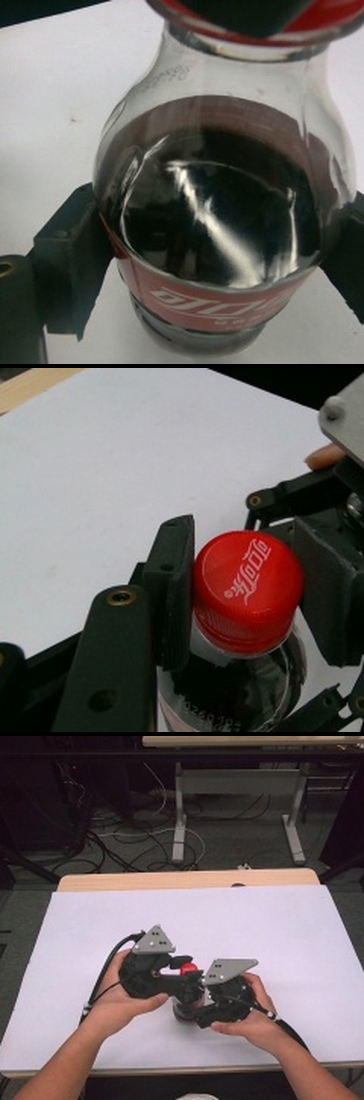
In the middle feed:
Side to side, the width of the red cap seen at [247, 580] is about 2.8 cm.
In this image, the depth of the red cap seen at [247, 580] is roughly 9.0 cm.
